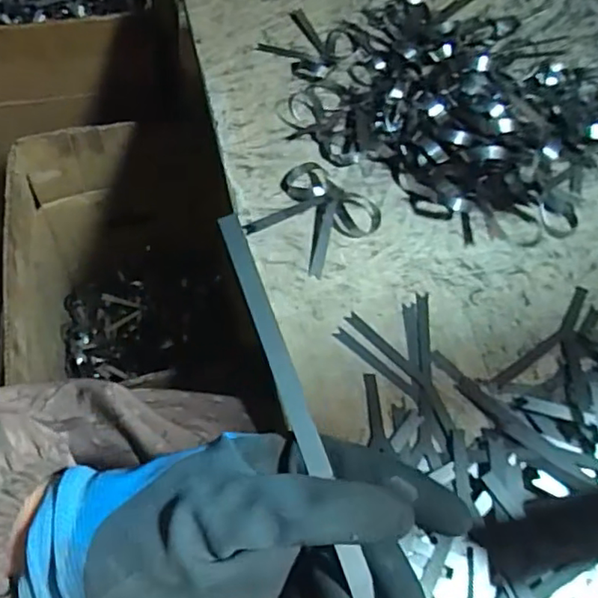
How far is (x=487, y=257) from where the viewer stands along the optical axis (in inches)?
21.19

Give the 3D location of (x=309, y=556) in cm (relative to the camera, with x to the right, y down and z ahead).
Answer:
(0.4, 11.3, 26.0)

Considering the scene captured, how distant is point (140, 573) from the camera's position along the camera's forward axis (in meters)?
0.22

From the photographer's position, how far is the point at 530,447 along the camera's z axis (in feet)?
1.46

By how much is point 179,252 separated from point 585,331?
0.69m

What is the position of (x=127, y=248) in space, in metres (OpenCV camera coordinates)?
(-0.303, -0.090, 1.024)

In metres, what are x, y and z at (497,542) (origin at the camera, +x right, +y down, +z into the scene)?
(0.130, 0.162, 0.411)

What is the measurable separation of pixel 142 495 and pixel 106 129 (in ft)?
2.14

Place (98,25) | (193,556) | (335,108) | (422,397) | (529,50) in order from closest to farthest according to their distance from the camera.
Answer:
(193,556), (422,397), (335,108), (529,50), (98,25)

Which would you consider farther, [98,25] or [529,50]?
[98,25]

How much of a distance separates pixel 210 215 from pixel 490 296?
590 mm

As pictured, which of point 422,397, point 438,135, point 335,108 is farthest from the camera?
point 335,108

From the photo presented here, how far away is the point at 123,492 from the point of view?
0.23 metres

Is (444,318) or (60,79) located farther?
(60,79)

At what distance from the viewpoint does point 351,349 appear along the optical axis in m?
0.48

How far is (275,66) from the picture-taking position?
0.61 m

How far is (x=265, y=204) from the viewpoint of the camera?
0.53 m

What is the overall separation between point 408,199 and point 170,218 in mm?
555

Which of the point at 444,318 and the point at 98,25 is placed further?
the point at 98,25

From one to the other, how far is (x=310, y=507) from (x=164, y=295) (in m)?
0.85

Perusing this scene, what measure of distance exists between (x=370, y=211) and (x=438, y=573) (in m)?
0.29

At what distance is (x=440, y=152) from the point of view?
0.52 metres

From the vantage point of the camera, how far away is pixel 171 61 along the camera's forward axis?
34.94 inches
